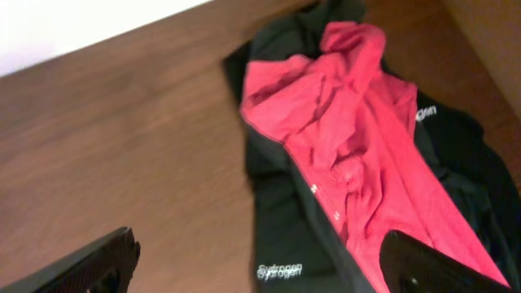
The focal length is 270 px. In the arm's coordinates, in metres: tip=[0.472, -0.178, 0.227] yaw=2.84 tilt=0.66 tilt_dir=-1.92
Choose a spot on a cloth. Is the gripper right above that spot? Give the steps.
Cloth: pixel (326, 106)
Spot straight below the gripper: (251, 218)
Gap right in the picture ≈ 0.080 m
Gap up in the picture ≈ 0.122 m
Picture right, in the arm's axes = (cos(yaw), sin(yaw)) = (cos(2.84), sin(2.84)) = (-0.955, 0.297)
Picture up, in the arm's axes = (-sin(yaw), cos(yaw)) = (-0.297, -0.955)
Move = gap right × picture right + gap up × picture up = 0.080 × (-0.955, 0.297) + 0.122 × (-0.297, -0.955) = (-0.113, -0.093) m
Goal = tip + move = (0.472, -0.178) + (-0.113, -0.093) = (0.359, -0.271) m
Length of the move = √((-0.113)² + (-0.093)²) = 0.146 m
Lined up (within 0.02 m)? 0.146 ≥ 0.02, so no
